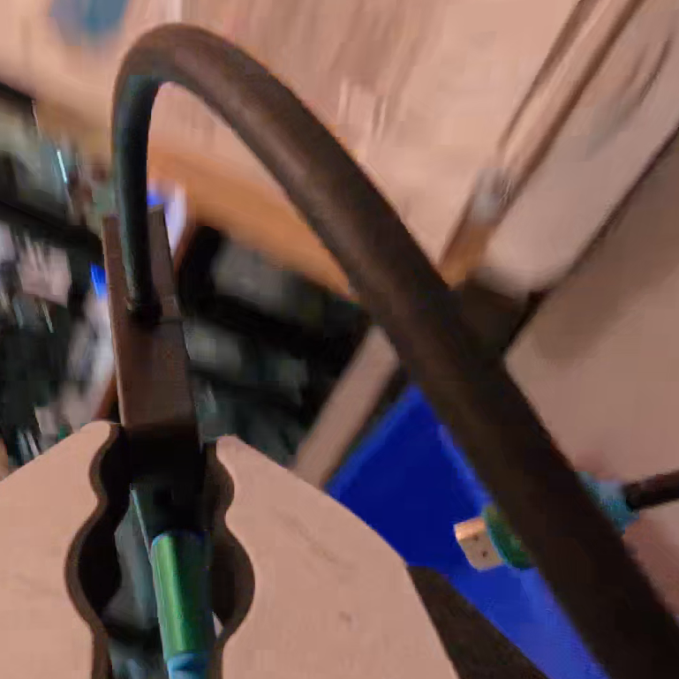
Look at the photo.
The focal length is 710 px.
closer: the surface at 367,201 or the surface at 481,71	the surface at 367,201
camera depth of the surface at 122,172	12.2 cm
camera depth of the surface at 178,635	11.3 cm
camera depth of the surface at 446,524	44.2 cm
